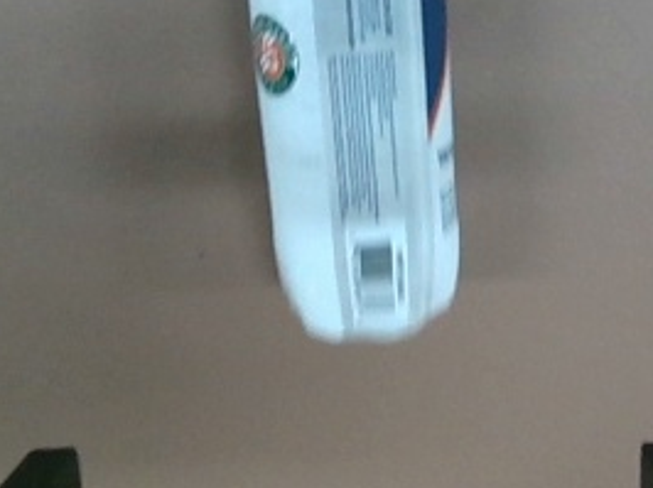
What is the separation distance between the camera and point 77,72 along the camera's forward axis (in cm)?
41.6

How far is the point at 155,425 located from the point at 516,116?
0.766ft

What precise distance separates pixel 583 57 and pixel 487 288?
11.6cm

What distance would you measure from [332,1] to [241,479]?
0.890ft

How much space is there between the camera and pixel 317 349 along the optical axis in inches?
18.18

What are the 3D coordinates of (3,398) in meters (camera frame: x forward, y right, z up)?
(0.492, -0.155, -0.073)

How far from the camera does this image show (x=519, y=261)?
0.431 meters

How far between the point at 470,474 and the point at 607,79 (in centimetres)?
21.0

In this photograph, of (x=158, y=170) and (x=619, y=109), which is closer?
(x=619, y=109)

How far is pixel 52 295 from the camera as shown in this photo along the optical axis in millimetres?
464

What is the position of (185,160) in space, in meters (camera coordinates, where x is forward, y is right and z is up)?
(0.428, -0.062, 0.038)

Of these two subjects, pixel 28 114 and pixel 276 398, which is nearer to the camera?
pixel 28 114

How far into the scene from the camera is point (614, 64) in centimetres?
38.7

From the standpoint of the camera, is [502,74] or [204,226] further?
[204,226]

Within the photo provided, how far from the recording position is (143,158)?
1.411 ft

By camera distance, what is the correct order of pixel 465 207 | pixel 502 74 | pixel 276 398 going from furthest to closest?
pixel 276 398 > pixel 465 207 > pixel 502 74

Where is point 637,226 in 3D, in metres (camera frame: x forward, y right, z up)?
(0.417, 0.139, 0.007)

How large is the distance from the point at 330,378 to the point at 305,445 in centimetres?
4.0

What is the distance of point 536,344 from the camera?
44.8cm

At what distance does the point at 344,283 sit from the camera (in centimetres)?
36.2

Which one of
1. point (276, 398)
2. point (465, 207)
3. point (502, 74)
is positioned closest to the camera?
point (502, 74)

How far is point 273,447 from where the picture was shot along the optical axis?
488 mm

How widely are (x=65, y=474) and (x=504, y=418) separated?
34.1 cm
